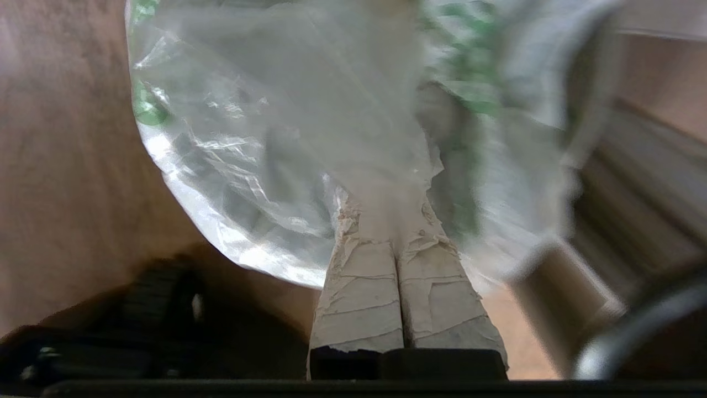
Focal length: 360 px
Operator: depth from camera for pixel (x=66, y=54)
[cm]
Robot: 43.1 centimeters
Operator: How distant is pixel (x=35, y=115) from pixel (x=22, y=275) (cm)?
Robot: 31.4 centimeters
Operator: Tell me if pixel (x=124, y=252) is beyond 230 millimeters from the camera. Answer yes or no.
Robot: yes
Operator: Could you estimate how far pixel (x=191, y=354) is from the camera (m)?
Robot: 0.436 meters
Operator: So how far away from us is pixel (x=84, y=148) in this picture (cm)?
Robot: 49.2 centimeters
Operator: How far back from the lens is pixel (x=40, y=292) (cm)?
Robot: 62.8 centimeters
